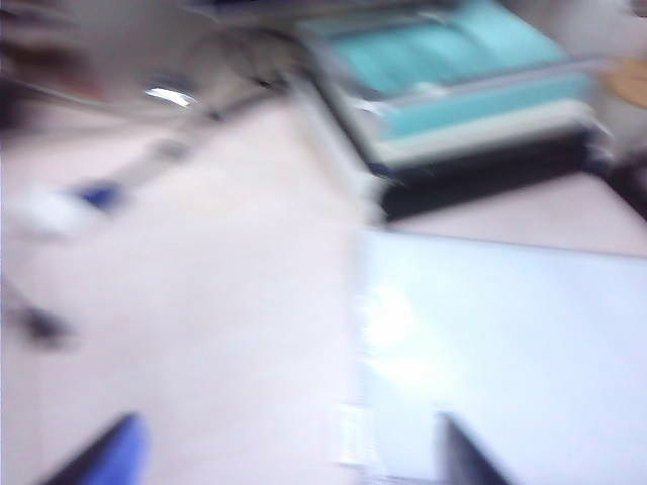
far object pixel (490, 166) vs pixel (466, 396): Pixel (490, 166).
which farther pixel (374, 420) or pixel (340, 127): Pixel (340, 127).
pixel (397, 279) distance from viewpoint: 16.7 in.
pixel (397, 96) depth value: 16.9 in.
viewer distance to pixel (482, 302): 16.4 in.
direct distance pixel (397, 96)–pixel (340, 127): 3.0 in.
